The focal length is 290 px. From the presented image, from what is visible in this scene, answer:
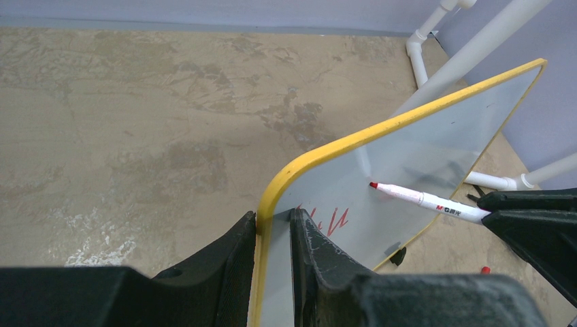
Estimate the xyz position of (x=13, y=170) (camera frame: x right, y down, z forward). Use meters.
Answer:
(-0.299, 0.005, 0.309)

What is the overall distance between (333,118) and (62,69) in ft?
1.324

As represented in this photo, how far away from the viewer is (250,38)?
54.2cm

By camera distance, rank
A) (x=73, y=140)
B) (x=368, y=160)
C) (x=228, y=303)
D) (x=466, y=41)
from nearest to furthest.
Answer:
1. (x=228, y=303)
2. (x=368, y=160)
3. (x=73, y=140)
4. (x=466, y=41)

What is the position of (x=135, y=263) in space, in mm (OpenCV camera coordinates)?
(-169, 105, 312)

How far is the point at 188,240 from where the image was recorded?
1.123 feet

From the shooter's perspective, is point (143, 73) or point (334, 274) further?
point (143, 73)

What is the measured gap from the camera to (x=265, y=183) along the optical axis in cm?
41.4

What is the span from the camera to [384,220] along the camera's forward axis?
0.886 ft

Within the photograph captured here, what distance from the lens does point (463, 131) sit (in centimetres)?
25.8

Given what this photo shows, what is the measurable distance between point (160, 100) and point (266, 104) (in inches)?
6.28

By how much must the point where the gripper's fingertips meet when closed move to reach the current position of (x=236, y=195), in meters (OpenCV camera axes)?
(-0.067, 0.015, 0.242)

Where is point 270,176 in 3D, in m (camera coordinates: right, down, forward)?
(-0.033, 0.014, 0.423)

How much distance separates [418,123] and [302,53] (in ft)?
1.442

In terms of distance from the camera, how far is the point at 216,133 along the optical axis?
422mm

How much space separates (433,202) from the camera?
20.1cm

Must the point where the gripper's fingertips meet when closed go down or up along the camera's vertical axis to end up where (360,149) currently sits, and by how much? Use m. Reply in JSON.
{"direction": "up", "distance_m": 0.033}

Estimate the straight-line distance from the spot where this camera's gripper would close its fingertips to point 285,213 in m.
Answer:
0.005

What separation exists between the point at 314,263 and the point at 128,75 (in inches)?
17.21

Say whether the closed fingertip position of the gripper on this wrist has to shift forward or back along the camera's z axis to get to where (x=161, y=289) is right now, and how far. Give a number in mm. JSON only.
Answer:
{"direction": "back", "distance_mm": 108}

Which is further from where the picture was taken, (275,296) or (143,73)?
(143,73)

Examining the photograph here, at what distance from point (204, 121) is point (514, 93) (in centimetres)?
37.4

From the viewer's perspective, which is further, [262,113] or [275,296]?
[262,113]

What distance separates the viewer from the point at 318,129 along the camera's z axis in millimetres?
500

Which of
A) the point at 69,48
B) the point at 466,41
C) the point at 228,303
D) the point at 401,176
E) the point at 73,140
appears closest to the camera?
the point at 228,303

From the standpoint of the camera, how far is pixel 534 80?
299 mm

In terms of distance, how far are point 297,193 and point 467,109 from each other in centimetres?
17.3
